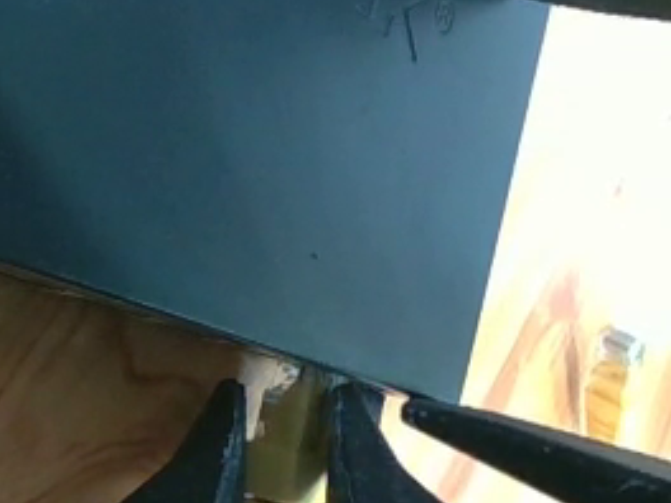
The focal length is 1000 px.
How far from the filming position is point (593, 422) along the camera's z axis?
1.026ft

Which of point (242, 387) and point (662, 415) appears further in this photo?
point (662, 415)

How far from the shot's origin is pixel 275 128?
0.112 m

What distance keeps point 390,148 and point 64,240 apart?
5.8 cm

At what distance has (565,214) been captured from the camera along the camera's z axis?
0.887 feet

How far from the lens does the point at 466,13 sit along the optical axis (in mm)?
148

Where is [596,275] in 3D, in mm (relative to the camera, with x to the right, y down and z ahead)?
(77, 7, 298)

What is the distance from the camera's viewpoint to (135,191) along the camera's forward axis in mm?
94

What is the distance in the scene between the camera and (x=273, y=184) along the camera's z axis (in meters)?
0.113

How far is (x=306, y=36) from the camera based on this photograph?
0.115 metres

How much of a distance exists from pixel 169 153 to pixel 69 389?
4.3 centimetres

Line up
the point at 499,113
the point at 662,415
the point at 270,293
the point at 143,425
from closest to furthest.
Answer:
the point at 270,293, the point at 143,425, the point at 499,113, the point at 662,415

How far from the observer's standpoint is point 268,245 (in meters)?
0.114

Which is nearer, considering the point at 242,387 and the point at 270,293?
the point at 270,293

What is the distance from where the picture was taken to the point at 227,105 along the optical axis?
0.342 ft

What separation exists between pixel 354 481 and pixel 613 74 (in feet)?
0.699

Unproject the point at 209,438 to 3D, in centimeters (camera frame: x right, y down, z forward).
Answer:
(-1.5, 2.2, 11.7)

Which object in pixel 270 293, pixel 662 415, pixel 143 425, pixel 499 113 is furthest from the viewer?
pixel 662 415

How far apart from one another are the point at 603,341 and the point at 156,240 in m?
0.239

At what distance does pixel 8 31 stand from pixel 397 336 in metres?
0.079

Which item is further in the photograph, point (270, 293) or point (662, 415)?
point (662, 415)

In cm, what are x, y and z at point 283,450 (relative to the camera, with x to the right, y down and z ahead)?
(-0.8, 2.8, 14.0)
